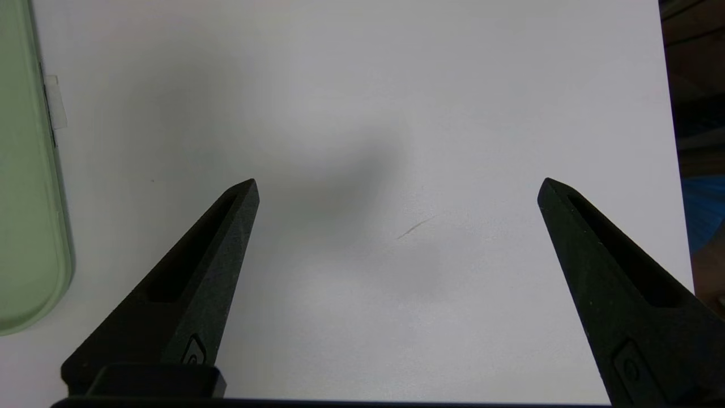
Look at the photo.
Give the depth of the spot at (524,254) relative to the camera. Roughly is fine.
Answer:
Approx. 245 millimeters
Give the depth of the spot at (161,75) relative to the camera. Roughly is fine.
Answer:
Approx. 219 millimeters
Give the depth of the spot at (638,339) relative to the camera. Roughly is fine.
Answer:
Approx. 70 millimeters
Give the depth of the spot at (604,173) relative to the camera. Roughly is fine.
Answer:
Approx. 253 millimeters
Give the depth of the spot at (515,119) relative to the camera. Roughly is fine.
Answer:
Approx. 246 millimeters
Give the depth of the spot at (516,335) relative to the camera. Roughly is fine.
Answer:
Approx. 243 millimeters
